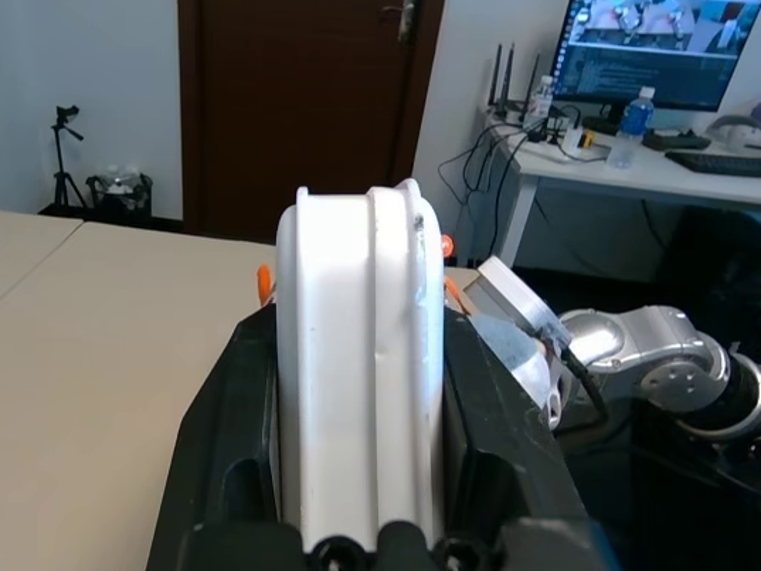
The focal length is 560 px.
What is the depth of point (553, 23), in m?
2.03
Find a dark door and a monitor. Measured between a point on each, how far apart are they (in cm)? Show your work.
Dark door: pixel (292, 87), depth ≈ 221.0 cm
Monitor: pixel (648, 46), depth ≈ 181.2 cm
Offset across the image ≈ 118.1 cm
Depth offset = 221.0 − 181.2 = 39.8 cm
Total distance = √(offset across the image² + depth offset²) = √(118.1² + 39.8²) = 124.6 cm
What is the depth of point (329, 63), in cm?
215.7
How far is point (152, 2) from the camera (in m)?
2.07
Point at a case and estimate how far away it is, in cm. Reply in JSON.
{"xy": [363, 386], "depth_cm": 9.4}
